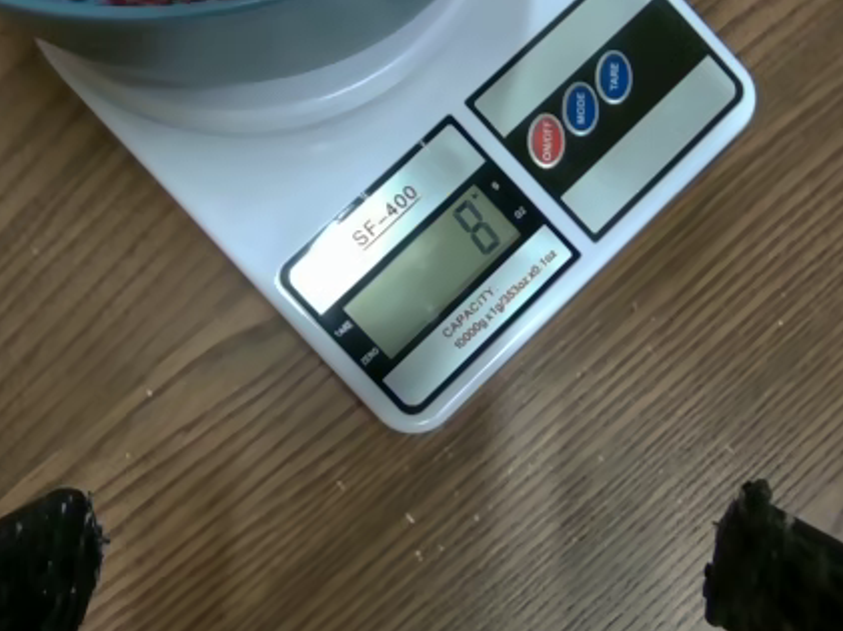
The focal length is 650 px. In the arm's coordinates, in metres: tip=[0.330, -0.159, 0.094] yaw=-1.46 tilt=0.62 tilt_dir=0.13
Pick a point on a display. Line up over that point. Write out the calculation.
Display: at (469, 235)
Where the gripper would land: (417, 466)
Offset right in the image ≈ 0.014 m
Offset up in the image ≈ 0.065 m
Image right, in the arm's axes = (cos(yaw), sin(yaw)) = (cos(-1.46), sin(-1.46)) = (0.111, -0.994)
Image up, in the arm's axes = (-sin(yaw), cos(yaw)) = (0.994, 0.111)
Move = offset right × image right + offset up × image up = 0.014 × (0.111, -0.994) + 0.065 × (0.994, 0.111) = (0.066, -0.007) m
Goal = tip + move = (0.330, -0.159) + (0.066, -0.007) = (0.396, -0.166) m
Length of the move = √(0.066² + (-0.007)²) = 0.066 m
Lined up before moving (within 0.02 m)? 0.066 ≥ 0.02, so no
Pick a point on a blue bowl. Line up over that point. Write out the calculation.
Blue bowl: at (275, 35)
Where the gripper would land: (417, 466)
Offset right in the image ≈ -0.028 m
Offset up in the image ≈ 0.087 m
Image right, in the arm's axes = (cos(yaw), sin(yaw)) = (cos(-1.46), sin(-1.46)) = (0.111, -0.994)
Image up, in the arm's axes = (-sin(yaw), cos(yaw)) = (0.994, 0.111)
Move = offset right × image right + offset up × image up = -0.028 × (0.111, -0.994) + 0.087 × (0.994, 0.111) = (0.083, 0.037) m
Goal = tip + move = (0.330, -0.159) + (0.083, 0.037) = (0.413, -0.122) m
Length of the move = √(0.083² + 0.037²) = 0.091 m
Lined up before moving (within 0.02 m)? 0.091 ≥ 0.02, so no
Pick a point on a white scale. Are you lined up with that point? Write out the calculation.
White scale: at (425, 183)
Where the gripper would land: (417, 466)
Offset right in the image ≈ 0.002 m
Offset up in the image ≈ 0.079 m
Image right, in the arm's axes = (cos(yaw), sin(yaw)) = (cos(-1.46), sin(-1.46)) = (0.111, -0.994)
Image up, in the arm's axes = (-sin(yaw), cos(yaw)) = (0.994, 0.111)
Move = offset right × image right + offset up × image up = 0.002 × (0.111, -0.994) + 0.079 × (0.994, 0.111) = (0.079, 0.007) m
Goal = tip + move = (0.330, -0.159) + (0.079, 0.007) = (0.409, -0.152) m
Length of the move = √(0.079² + 0.007²) = 0.079 m
Lined up (within 0.02 m)? 0.079 ≥ 0.02, so no
